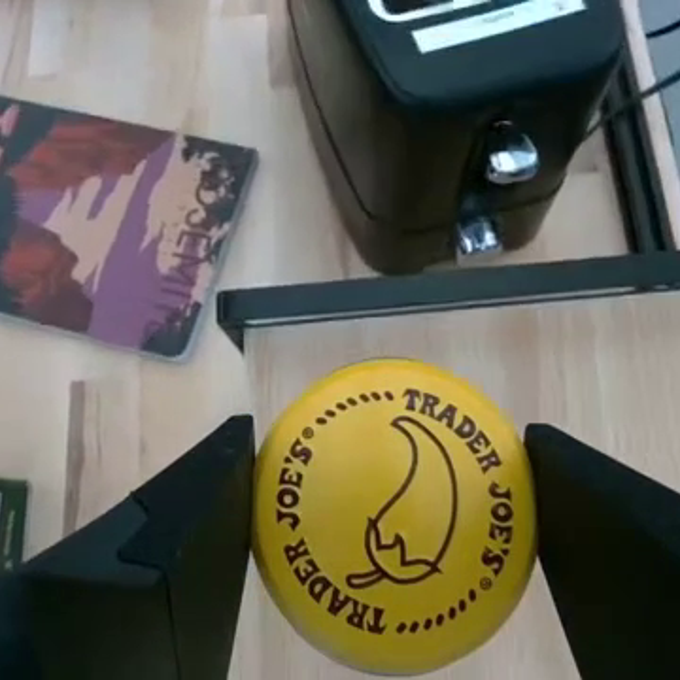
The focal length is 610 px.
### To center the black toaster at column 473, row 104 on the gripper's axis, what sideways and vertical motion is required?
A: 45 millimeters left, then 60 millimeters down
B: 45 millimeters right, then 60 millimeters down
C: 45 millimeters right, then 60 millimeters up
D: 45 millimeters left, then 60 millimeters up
C

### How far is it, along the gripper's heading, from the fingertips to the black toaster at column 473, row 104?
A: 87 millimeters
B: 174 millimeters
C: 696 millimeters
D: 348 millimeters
B

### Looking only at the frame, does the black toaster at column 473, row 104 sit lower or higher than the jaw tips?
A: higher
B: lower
A

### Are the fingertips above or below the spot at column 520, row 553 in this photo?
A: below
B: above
B

